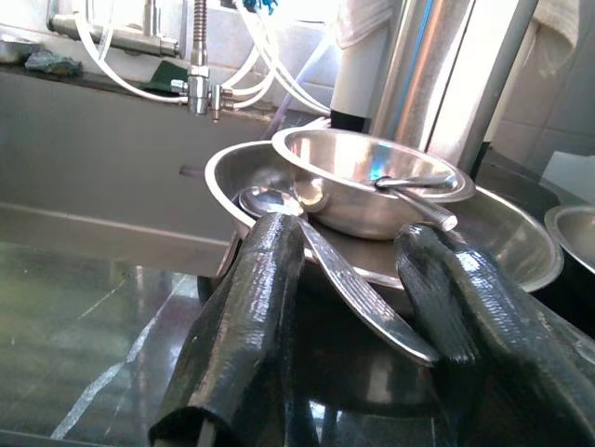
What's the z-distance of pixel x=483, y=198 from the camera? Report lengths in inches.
9.3in or so.
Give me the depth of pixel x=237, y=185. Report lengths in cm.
Maybe 21.7cm.
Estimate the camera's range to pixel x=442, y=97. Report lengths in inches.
I'd say 12.4in.
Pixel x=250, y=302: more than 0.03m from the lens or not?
yes
